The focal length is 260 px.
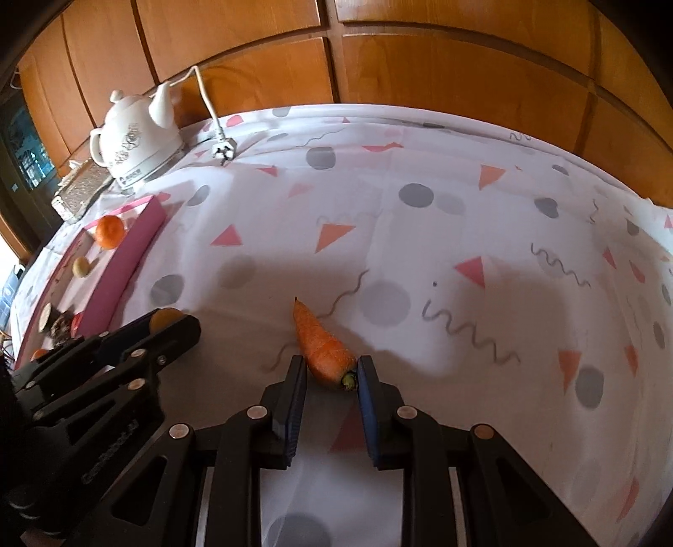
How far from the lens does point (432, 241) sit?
17.3cm

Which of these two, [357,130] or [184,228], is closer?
[184,228]

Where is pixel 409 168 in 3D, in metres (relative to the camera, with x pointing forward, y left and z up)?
(0.209, -0.072, 0.114)

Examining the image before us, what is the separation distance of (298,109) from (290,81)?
0.06 m

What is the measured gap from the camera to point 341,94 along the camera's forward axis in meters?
0.30

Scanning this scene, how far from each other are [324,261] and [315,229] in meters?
0.03

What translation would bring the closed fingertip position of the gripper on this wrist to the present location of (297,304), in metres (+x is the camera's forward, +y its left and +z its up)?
(0.017, 0.019, 0.030)

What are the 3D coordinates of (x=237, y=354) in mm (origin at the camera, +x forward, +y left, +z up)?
(137, 52, -34)

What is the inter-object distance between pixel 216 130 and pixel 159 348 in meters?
0.29

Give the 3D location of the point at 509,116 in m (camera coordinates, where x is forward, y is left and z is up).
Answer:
(0.229, -0.248, 0.245)

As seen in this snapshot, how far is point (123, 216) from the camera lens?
228 millimetres

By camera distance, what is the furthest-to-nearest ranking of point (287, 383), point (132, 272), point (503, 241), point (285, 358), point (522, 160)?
1. point (522, 160)
2. point (132, 272)
3. point (503, 241)
4. point (285, 358)
5. point (287, 383)

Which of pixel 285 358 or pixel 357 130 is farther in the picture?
pixel 357 130

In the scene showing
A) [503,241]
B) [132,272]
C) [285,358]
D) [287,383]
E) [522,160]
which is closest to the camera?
[287,383]

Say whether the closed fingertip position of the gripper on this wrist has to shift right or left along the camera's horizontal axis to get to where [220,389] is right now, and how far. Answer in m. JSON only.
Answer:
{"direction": "left", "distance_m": 0.061}

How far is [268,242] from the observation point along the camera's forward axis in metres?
0.19

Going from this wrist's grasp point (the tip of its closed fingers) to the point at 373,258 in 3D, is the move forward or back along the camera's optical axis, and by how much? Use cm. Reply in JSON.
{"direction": "forward", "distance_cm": 4.0}

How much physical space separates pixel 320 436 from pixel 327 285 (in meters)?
0.09

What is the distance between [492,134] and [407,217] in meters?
0.23

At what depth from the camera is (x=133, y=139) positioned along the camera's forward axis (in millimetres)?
262

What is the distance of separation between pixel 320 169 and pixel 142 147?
1.030ft

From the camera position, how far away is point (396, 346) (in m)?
0.13

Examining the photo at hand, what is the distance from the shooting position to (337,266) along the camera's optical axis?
0.17 meters

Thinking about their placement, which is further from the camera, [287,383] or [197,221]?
[197,221]

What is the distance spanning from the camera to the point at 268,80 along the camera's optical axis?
298 millimetres

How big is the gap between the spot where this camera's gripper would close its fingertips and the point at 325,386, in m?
0.02

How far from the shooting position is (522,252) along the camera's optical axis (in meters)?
0.16
